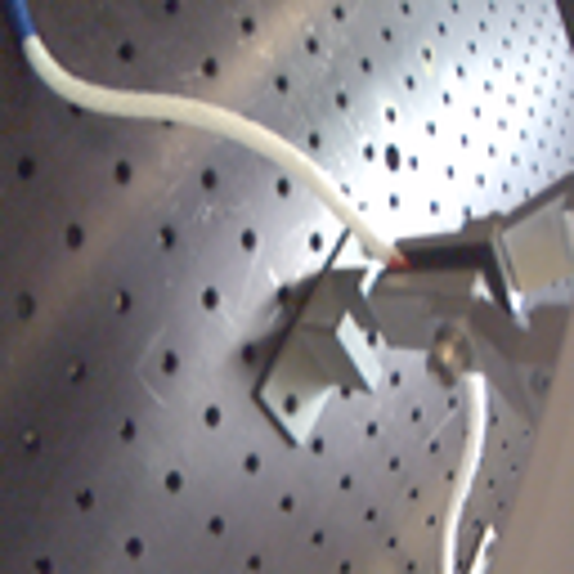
What distance separates the surface at (298, 109) from the camera in cm? Just the number.
=> 20.5
farther from camera: the surface at (24, 504) or the surface at (419, 423)?
=> surface at (419, 423)
how far apart the surface at (213, 24) and the surface at (419, 423)
(Unit: cm) Just the number.
=> 18.9
Who's closer to the camera, the surface at (213, 24) or the surface at (482, 177)?
=> surface at (213, 24)
How far is the surface at (190, 486) from me, looking through this camera in cm? Just the number.
=> 17.6
